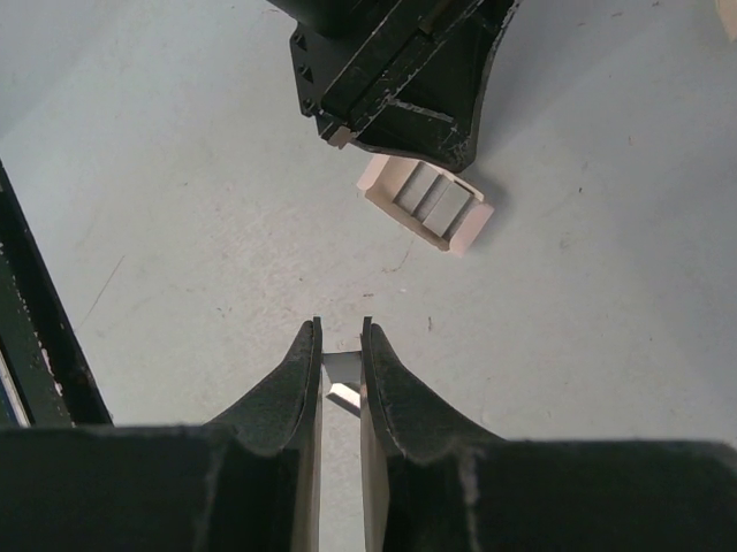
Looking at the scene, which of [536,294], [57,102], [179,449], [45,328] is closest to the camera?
[179,449]

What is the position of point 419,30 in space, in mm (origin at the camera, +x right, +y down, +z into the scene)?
(16, -76, 153)

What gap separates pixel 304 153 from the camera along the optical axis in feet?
0.931

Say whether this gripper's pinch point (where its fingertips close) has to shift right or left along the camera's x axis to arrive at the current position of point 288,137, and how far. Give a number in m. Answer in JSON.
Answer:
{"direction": "left", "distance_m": 0.039}

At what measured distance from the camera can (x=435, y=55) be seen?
0.185m

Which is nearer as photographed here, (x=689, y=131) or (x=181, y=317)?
(x=689, y=131)

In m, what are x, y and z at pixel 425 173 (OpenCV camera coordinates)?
(0.029, -0.053, 0.258)

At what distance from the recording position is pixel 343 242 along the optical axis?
27.9cm

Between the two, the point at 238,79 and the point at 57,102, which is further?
the point at 57,102

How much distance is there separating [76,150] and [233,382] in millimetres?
204

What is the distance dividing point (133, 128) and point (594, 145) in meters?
0.283

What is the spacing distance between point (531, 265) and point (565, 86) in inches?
3.35

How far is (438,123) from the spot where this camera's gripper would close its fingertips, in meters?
0.107

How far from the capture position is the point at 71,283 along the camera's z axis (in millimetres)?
354

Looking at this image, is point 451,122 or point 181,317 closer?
point 451,122

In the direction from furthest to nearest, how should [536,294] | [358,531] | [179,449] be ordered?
1. [358,531]
2. [536,294]
3. [179,449]

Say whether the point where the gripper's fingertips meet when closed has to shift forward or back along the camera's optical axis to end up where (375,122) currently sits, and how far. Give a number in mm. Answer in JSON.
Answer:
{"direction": "forward", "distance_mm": 49}

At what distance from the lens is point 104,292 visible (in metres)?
0.344

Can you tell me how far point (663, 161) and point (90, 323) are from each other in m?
0.366

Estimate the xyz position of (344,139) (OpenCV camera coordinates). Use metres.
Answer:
(-0.008, -0.047, 0.171)

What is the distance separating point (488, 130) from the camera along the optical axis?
24.9 centimetres

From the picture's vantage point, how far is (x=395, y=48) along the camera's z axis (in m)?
0.153

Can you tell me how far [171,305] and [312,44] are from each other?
21.3 cm

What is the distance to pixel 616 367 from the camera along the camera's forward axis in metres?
0.235

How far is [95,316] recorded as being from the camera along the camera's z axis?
0.348 m

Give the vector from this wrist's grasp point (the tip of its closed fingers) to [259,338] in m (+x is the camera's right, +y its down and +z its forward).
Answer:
(-0.059, 0.021, 0.152)

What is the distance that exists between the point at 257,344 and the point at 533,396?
160 mm
